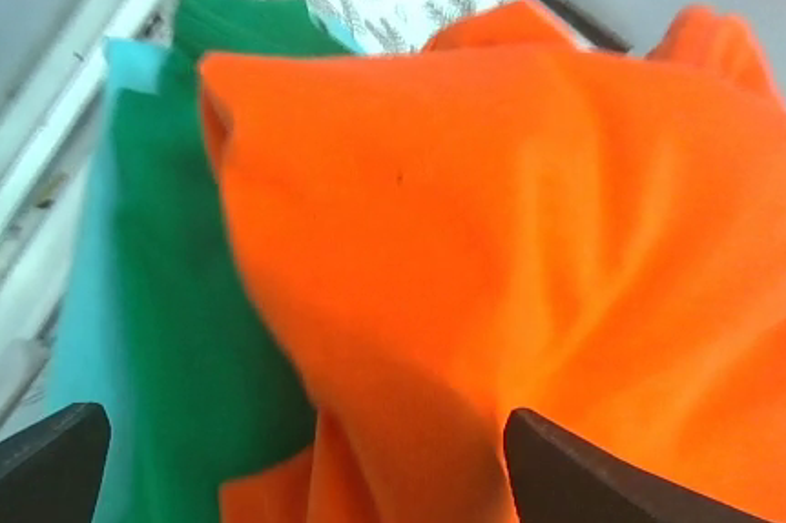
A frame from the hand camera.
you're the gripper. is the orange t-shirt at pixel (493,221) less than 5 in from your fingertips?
Yes.
